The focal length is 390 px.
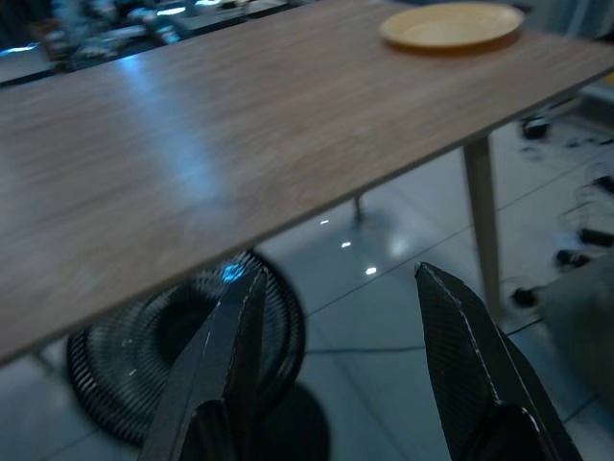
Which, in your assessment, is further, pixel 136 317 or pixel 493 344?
pixel 136 317

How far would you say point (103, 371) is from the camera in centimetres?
50.8

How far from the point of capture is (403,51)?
57.5 cm

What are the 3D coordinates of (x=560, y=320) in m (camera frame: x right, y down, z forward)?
(0.566, 0.200, 0.893)

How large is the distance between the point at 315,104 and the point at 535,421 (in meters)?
0.470

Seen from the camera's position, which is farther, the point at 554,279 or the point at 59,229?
the point at 554,279

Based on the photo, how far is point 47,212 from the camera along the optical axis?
1.333ft

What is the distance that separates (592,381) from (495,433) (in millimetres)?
989

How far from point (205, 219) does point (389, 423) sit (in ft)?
2.380

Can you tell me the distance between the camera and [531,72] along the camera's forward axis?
18.37 inches

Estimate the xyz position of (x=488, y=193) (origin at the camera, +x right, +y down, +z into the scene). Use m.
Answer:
(0.294, -0.063, 0.652)

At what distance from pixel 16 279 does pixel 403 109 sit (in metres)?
0.414

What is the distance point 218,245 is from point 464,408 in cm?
27.1

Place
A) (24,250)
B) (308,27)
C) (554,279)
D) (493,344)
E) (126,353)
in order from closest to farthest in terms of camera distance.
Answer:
(493,344) → (24,250) → (126,353) → (308,27) → (554,279)

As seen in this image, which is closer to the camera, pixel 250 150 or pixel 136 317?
pixel 250 150

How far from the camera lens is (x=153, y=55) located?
79.8cm

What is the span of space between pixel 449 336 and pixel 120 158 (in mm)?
469

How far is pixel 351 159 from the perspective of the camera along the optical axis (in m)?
0.386

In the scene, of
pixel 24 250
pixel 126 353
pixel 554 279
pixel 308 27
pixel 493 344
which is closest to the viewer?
pixel 493 344

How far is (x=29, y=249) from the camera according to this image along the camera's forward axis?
1.195 ft

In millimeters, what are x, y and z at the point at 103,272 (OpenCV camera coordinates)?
(-170, 33, 323)

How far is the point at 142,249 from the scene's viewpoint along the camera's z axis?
13.26 inches

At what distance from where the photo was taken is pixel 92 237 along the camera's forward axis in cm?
36.1
